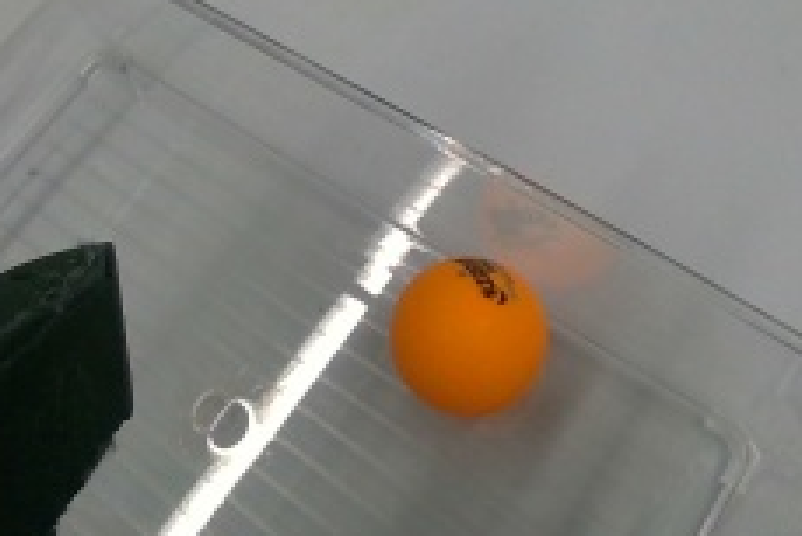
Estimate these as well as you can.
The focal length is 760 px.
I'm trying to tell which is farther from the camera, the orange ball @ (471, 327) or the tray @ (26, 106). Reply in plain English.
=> The tray is the farther one.
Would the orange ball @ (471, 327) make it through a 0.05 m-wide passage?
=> Yes.
